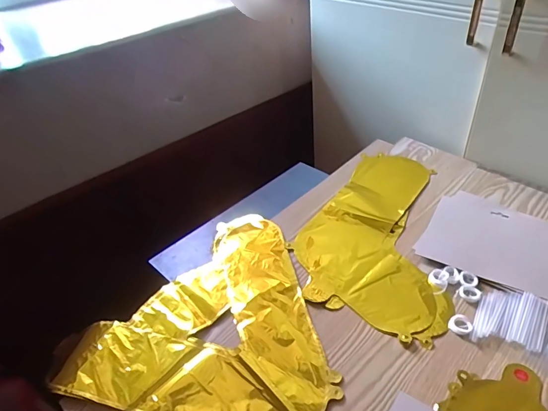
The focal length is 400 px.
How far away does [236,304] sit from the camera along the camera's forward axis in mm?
587

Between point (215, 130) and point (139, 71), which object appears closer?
point (139, 71)

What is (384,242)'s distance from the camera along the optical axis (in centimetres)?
67.0

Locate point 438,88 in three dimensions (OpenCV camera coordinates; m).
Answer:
(0.450, -0.321, 1.085)

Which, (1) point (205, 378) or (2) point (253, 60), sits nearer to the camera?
(1) point (205, 378)

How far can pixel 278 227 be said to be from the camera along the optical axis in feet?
2.35

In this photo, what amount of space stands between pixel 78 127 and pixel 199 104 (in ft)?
1.28

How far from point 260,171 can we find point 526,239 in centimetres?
83.7

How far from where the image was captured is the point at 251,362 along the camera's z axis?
512mm

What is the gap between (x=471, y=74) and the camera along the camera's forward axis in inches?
40.62

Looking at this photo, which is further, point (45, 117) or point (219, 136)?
point (219, 136)

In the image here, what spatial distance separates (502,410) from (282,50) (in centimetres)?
107.4

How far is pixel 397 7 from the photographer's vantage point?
1.01 m

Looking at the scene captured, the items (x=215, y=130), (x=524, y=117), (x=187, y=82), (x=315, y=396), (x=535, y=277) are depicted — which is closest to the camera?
(x=315, y=396)

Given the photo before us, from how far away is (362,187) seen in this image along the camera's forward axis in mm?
783

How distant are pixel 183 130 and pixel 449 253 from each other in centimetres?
78.1

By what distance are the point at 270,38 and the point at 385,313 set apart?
918mm

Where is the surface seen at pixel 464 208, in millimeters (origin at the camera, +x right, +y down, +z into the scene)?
(340, 5, 708)

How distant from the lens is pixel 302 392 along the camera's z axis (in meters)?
0.48

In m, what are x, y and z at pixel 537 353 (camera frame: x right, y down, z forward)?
(0.329, 0.185, 0.495)

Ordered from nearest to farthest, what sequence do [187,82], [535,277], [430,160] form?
[535,277] → [430,160] → [187,82]

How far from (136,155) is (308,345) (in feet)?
2.37

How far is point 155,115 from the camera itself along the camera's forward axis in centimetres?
100.5
